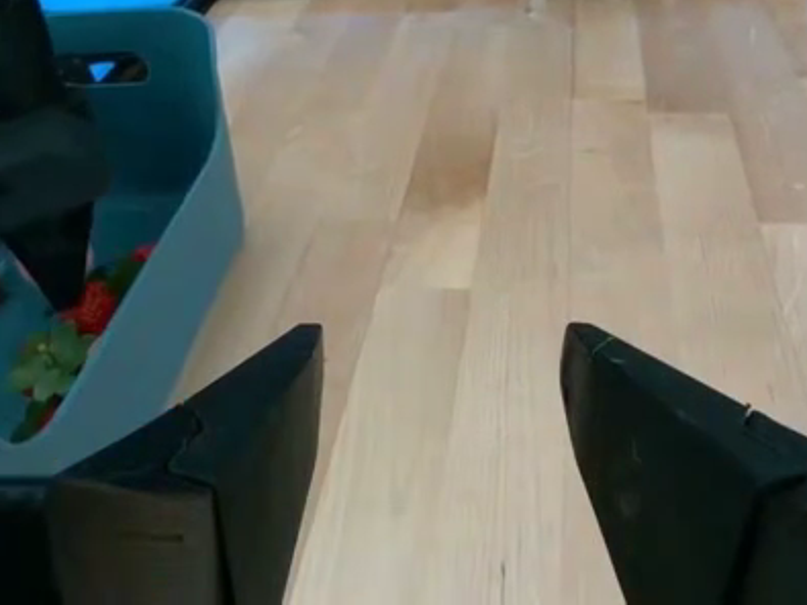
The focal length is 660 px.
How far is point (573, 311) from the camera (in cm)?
31.2
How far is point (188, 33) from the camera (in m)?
0.329
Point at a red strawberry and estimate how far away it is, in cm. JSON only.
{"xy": [90, 315], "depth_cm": 31.3}
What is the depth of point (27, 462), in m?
0.205
